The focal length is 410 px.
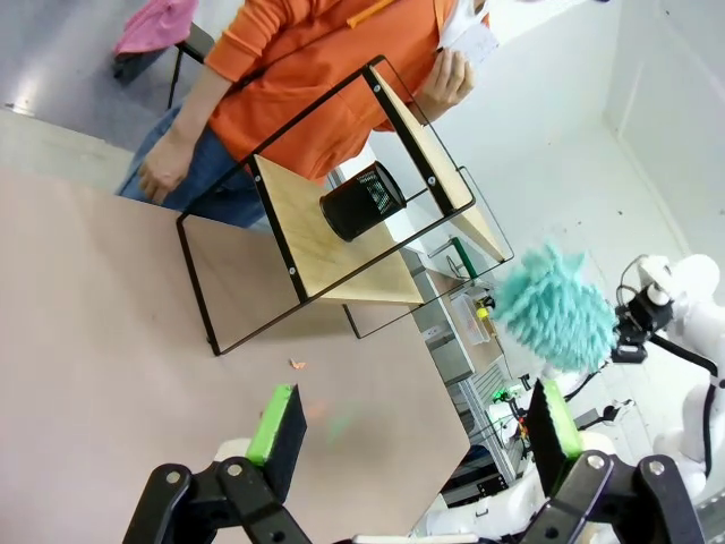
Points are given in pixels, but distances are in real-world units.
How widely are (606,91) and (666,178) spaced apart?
2.704 ft

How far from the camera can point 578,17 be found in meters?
1.917

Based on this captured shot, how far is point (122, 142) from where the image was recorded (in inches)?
54.18

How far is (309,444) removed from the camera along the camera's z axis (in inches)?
22.51

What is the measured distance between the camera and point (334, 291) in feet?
1.654

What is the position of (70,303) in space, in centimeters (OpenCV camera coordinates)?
(-29.4, 2.5, 34.1)

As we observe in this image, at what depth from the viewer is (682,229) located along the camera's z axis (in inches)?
95.83

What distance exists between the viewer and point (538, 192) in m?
2.897

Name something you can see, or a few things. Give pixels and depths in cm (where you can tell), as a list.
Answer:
- black mesh cup (363, 201)
- shelf (322, 231): 53.9 cm

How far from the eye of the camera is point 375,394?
2.759 feet

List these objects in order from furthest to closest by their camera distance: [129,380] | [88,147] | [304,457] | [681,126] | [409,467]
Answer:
[681,126]
[88,147]
[409,467]
[304,457]
[129,380]

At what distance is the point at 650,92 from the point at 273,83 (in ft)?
9.618

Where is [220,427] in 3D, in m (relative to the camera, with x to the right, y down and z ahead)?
(-0.167, 0.177, 0.444)

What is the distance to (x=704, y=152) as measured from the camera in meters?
1.940

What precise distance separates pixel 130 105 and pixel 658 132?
10.839 feet

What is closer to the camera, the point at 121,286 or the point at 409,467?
the point at 121,286

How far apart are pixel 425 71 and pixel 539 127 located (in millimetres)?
2431

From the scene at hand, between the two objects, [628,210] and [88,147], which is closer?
[88,147]
